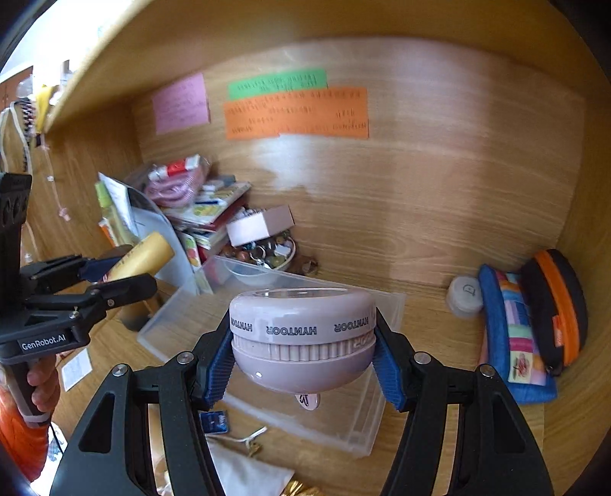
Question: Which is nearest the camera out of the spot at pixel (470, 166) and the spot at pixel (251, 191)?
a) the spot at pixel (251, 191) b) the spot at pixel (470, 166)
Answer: b

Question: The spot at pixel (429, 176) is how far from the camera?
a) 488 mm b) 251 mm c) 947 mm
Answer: b

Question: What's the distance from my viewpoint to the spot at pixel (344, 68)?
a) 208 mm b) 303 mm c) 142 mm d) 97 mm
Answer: a

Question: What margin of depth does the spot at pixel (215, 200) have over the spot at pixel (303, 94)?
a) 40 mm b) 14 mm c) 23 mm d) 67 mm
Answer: d

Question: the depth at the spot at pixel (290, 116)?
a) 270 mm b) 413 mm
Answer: a

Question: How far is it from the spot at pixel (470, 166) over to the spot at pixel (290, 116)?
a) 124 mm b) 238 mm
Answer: b

